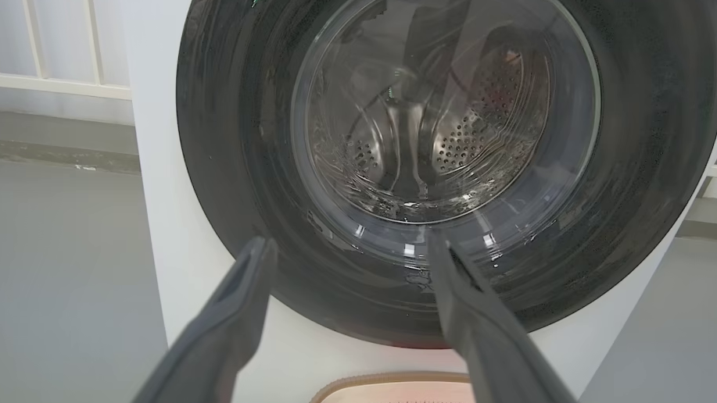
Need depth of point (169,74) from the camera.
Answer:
313 millimeters
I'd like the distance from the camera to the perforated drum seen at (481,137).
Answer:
383 millimeters
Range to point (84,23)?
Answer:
943 millimeters
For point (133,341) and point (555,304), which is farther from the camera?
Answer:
Point (133,341)
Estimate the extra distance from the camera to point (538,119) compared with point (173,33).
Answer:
66 millimeters
